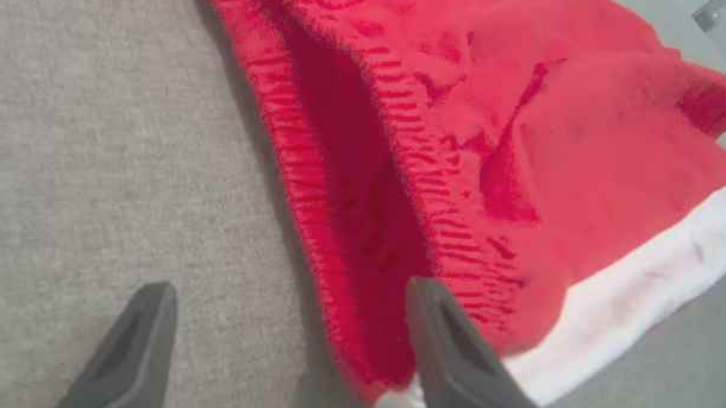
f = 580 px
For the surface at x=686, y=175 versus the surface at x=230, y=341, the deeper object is the surface at x=686, y=175.
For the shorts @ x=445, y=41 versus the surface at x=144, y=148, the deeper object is the shorts @ x=445, y=41.
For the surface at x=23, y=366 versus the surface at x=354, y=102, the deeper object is the surface at x=354, y=102.
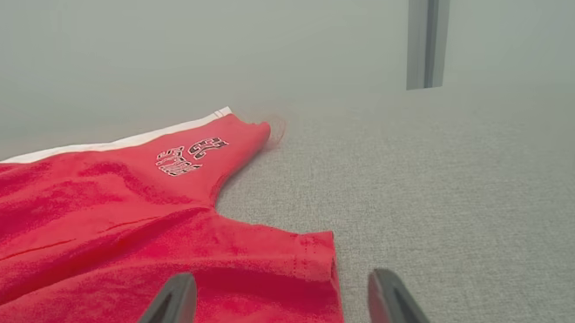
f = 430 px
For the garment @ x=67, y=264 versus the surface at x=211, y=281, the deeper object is the garment @ x=67, y=264.
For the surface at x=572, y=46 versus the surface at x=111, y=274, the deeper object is the surface at x=572, y=46.
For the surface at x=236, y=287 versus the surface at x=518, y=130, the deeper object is the surface at x=518, y=130.
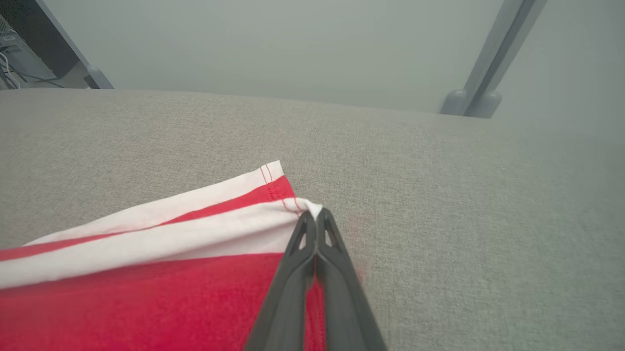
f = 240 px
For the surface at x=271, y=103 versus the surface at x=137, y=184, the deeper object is the surface at x=271, y=103.
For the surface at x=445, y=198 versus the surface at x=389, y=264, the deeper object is the surface at x=445, y=198.
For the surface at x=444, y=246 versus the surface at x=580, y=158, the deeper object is the surface at x=580, y=158.
